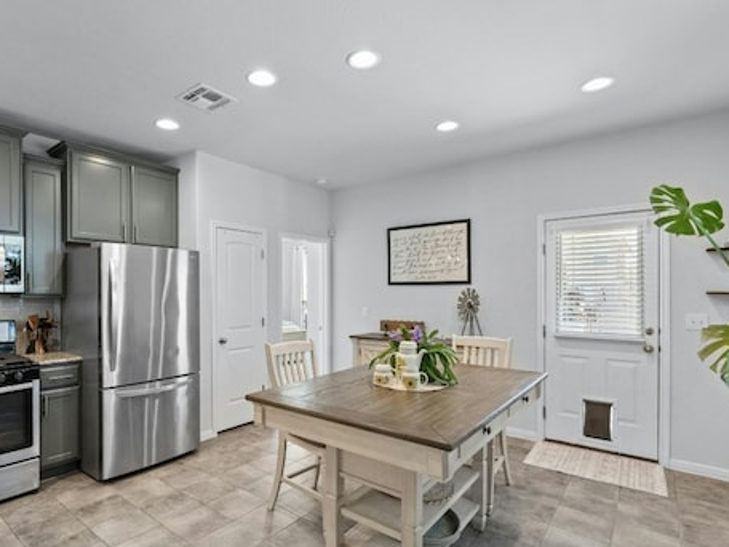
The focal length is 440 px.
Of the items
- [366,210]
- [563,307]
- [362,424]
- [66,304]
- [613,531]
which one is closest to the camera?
[362,424]

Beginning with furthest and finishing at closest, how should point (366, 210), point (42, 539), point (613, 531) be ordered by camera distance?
point (366, 210) > point (613, 531) > point (42, 539)

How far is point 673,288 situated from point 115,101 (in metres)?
4.30

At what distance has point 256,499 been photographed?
2.76m

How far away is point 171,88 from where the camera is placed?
2702 mm

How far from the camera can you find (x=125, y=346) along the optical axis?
305 centimetres

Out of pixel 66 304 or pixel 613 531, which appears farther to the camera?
pixel 66 304

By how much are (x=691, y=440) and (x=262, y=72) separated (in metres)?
4.01

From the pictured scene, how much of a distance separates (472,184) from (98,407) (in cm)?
387

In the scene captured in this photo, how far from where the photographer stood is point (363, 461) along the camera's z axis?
1983mm

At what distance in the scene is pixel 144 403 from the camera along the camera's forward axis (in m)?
3.15

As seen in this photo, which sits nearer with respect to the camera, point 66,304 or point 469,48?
point 469,48

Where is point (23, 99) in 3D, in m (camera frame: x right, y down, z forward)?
(-2.28, -1.16, 2.71)

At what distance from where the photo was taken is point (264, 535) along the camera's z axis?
236cm

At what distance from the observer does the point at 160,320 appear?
3296 millimetres

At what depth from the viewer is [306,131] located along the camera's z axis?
356 cm

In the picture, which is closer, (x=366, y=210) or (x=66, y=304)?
(x=66, y=304)

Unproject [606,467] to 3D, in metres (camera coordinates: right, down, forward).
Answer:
(1.83, 1.50, 3.54)

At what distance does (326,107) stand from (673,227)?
2141 millimetres

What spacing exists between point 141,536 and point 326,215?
400 centimetres

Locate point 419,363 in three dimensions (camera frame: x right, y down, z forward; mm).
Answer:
(290, 500, 2432)

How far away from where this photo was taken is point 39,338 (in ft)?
10.5

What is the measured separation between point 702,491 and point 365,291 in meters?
3.33
